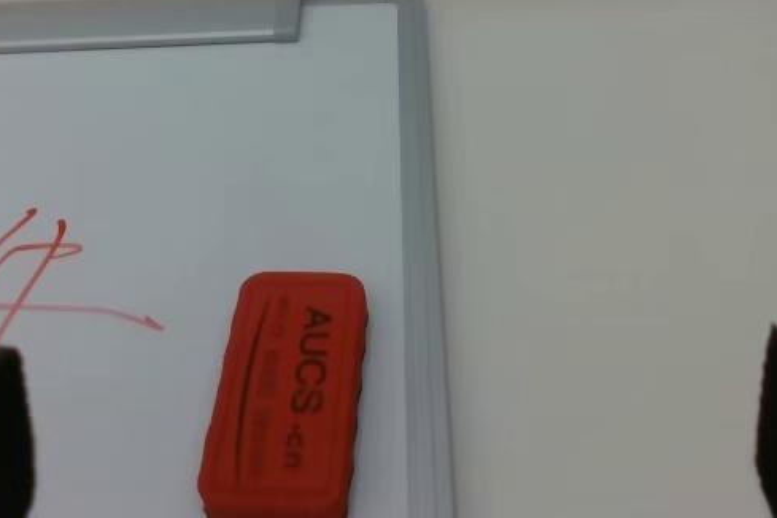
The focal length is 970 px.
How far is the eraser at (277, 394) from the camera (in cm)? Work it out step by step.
Physical size: about 5.7 cm
Edges: (218, 389), (359, 403)
Size in pixels = sqrt((359 - 218)^2 + (403 - 389)^2) = 142 px
Distance = focal length * physical size / size in pixels = 970 * 5.7 / 142 = 38.9 cm
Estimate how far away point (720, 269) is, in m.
0.446
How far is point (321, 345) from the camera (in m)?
0.401
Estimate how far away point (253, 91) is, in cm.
54.3
